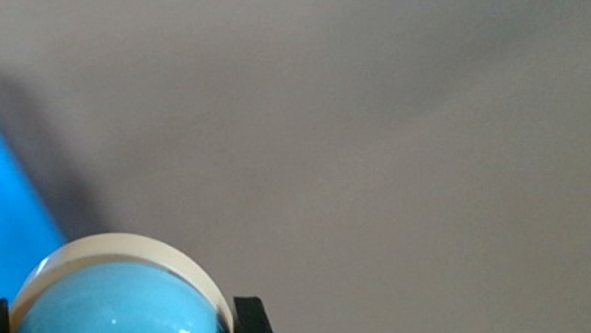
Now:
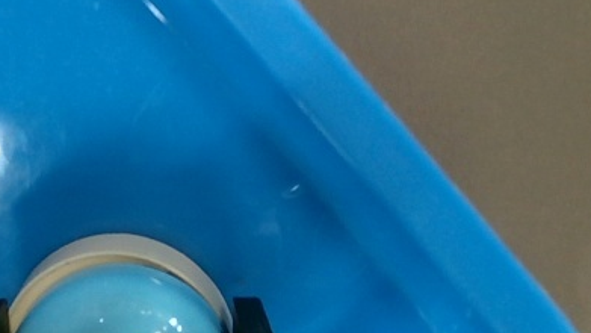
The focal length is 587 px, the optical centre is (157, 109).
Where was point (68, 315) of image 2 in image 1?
moved
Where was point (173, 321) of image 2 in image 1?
moved
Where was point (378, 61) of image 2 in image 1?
hidden
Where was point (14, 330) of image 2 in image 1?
on the gripper
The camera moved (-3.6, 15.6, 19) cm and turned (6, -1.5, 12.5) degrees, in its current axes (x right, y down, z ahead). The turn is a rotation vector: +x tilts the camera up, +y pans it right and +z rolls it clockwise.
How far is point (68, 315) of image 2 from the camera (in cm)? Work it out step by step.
Same point in image 1: it moved, so can't triangulate
Estimated depth: about 13.2 cm
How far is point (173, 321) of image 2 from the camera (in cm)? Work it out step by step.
Same point in image 1: it moved, so can't triangulate
Estimated depth: about 13.1 cm
